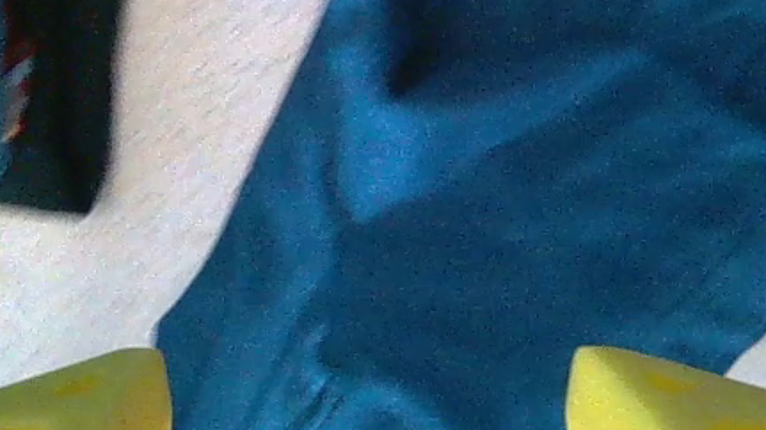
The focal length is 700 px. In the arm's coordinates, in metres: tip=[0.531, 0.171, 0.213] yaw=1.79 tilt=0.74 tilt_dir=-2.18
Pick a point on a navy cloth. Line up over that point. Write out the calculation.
Navy cloth: at (576, 119)
Spot straight below the gripper: (640, 240)
Gap right in the picture ≈ -0.023 m
Gap up in the picture ≈ 0.046 m
Picture right, in the arm's axes = (cos(yaw), sin(yaw)) = (cos(1.79), sin(1.79)) = (-0.217, 0.976)
Picture up, in the arm's axes = (-sin(yaw), cos(yaw)) = (-0.976, -0.217)
Move = gap right · picture right + gap up · picture up = -0.023 · (-0.217, 0.976) + 0.046 · (-0.976, -0.217) = (-0.040, -0.032) m
Target = tip + move = (0.531, 0.171) + (-0.040, -0.032) = (0.491, 0.139) m
Distance to move = √((-0.040)² + (-0.032)²) = 0.051 m
Lined up before the move (within 0.02 m)? 0.051 ≥ 0.02, so no
